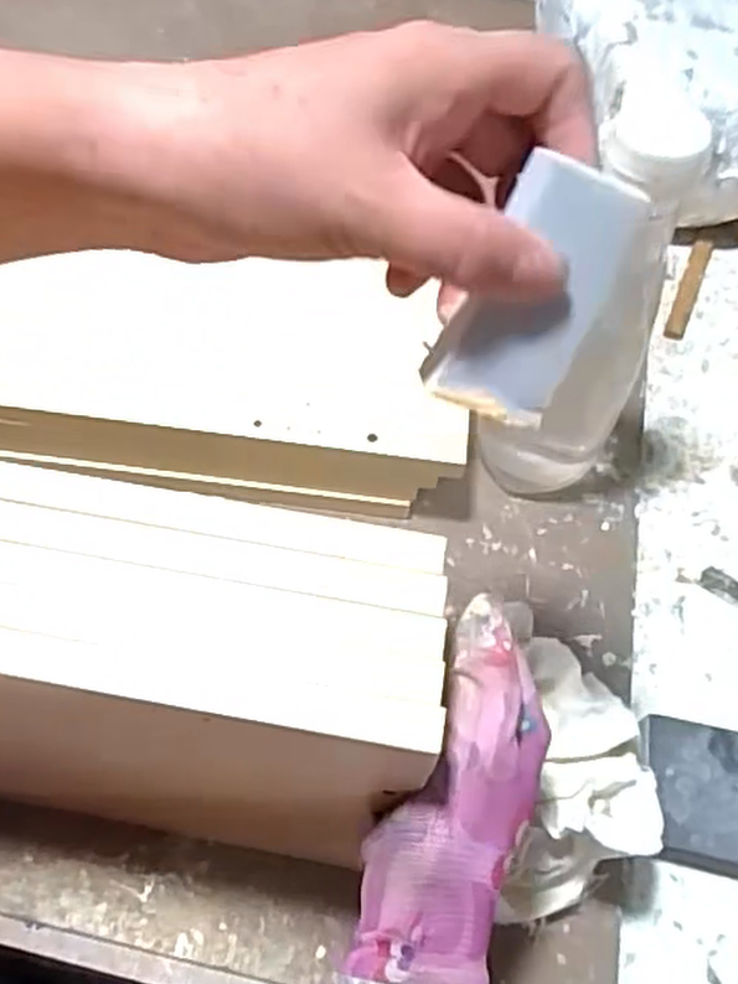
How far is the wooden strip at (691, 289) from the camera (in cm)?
63.8
